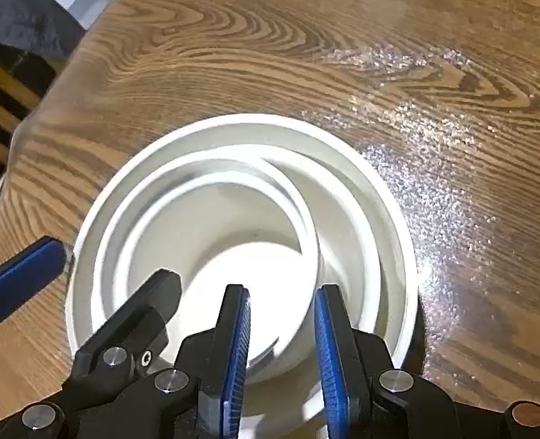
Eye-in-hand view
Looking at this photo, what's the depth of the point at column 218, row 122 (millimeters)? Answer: about 170 mm
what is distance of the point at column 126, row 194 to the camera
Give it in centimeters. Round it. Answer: about 18 cm
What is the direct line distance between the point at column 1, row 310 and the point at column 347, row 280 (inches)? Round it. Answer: about 5 in
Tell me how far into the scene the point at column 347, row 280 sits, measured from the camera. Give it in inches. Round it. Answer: about 6 in
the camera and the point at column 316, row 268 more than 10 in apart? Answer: no
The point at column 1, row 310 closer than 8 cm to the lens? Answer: no
